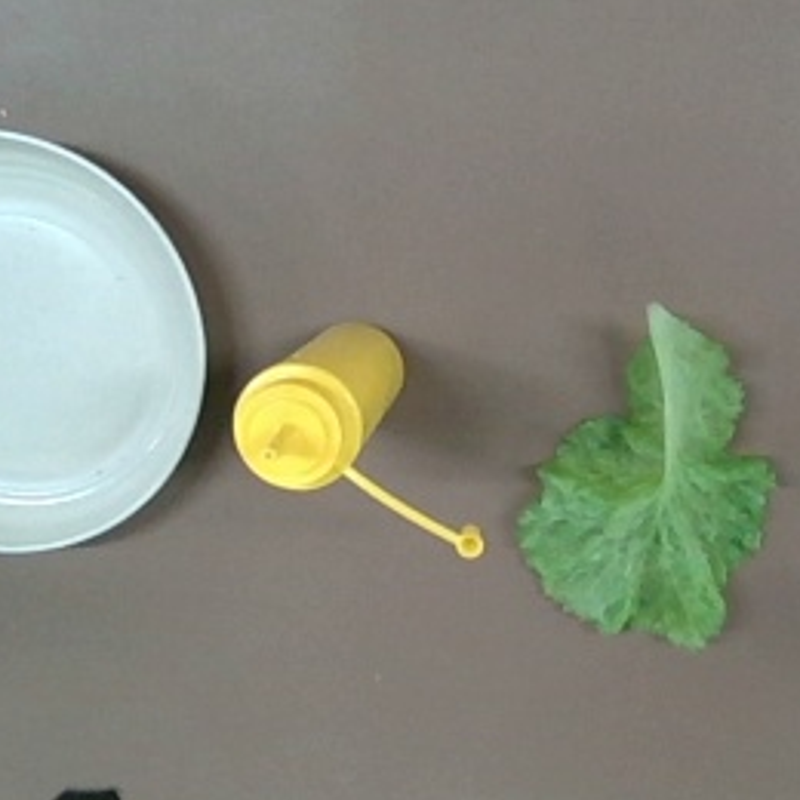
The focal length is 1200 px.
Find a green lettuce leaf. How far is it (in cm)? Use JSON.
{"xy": [638, 527], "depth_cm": 57.0}
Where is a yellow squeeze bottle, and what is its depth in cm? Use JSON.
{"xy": [312, 410], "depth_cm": 42.3}
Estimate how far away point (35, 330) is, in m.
0.57
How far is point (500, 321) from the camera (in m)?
0.57
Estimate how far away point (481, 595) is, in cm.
59.7
